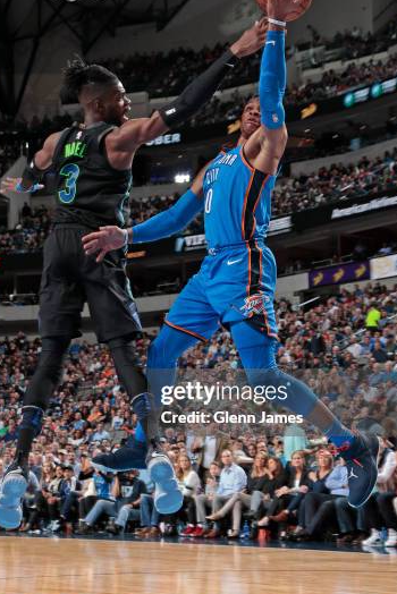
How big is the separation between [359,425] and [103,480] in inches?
233

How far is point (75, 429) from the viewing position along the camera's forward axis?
53.8 feet

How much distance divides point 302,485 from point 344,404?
236 cm

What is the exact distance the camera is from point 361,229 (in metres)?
31.7

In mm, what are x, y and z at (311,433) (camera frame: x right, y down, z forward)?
(1456, 1763, 11564)

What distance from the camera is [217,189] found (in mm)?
5235

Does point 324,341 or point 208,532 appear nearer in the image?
point 208,532

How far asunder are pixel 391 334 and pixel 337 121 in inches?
779

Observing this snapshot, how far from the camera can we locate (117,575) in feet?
28.7

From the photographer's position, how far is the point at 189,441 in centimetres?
1287

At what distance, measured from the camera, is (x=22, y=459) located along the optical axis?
4.25 meters

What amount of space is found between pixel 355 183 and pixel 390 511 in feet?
68.9

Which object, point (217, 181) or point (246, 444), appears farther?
point (246, 444)

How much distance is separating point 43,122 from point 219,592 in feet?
122

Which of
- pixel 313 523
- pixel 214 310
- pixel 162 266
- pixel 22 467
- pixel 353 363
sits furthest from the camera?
pixel 162 266

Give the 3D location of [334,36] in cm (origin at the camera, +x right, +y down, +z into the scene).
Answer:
(594, -1140, 3908)

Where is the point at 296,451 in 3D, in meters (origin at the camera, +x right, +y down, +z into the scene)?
(1.33, 2.10, 12.14)

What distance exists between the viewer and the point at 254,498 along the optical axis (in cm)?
1274

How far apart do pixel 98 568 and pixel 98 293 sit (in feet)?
19.1

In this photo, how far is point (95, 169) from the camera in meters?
4.47

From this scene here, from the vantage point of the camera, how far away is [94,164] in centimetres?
447

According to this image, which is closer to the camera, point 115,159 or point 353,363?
point 115,159

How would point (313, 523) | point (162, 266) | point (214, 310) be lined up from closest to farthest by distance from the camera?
point (214, 310)
point (313, 523)
point (162, 266)
